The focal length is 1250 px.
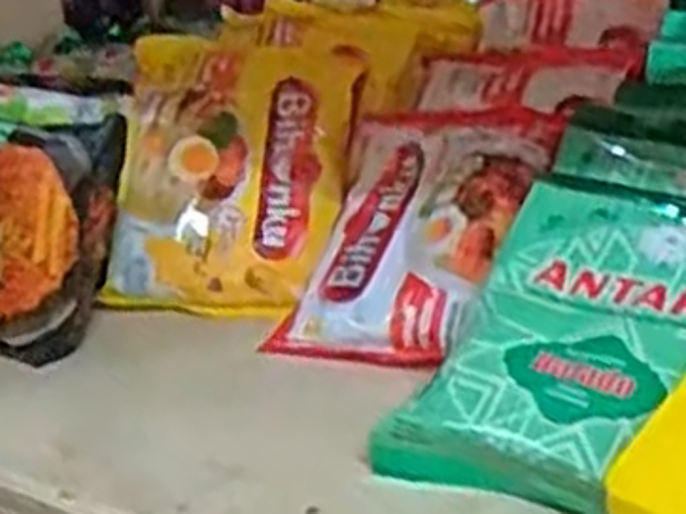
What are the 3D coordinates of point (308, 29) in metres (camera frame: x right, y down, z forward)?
(-0.018, -0.116, 0.630)

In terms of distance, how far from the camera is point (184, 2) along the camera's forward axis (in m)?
0.794

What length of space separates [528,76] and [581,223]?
0.160 metres

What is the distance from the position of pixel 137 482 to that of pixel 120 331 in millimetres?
129

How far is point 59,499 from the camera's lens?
40.6 cm

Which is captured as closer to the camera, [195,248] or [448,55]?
[195,248]

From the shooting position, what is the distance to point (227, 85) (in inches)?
23.41

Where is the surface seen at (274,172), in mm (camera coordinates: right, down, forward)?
(-32, -39, 581)

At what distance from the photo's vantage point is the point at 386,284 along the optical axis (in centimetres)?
51.7

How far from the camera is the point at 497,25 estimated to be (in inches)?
25.63

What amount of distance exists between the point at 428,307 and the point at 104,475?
14.5 centimetres

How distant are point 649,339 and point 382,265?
148 millimetres

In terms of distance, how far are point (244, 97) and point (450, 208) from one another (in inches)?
5.01

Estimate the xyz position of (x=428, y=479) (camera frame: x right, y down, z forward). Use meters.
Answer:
(0.026, 0.070, 0.410)

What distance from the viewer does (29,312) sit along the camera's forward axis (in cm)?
51.1

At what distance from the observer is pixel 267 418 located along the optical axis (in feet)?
1.574

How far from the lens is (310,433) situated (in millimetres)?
466

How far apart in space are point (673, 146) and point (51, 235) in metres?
0.247

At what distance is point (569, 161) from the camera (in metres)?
0.482
